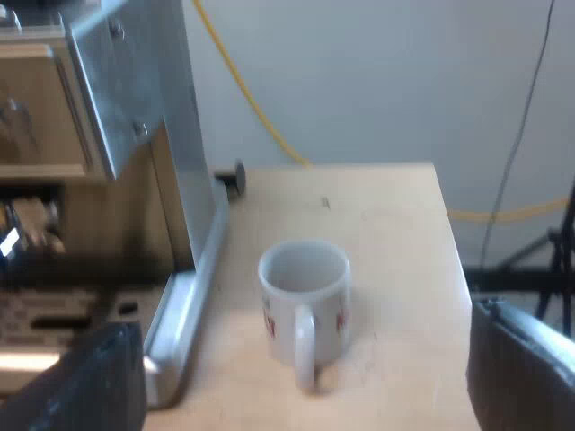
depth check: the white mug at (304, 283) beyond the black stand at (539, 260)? no
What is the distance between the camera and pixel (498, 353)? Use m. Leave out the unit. 0.096
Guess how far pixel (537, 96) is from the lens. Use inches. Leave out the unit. 47.4
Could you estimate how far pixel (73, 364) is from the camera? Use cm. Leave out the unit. 8.5
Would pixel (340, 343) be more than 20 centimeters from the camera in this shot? yes
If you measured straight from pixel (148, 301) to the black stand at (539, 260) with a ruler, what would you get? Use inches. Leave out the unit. 48.8
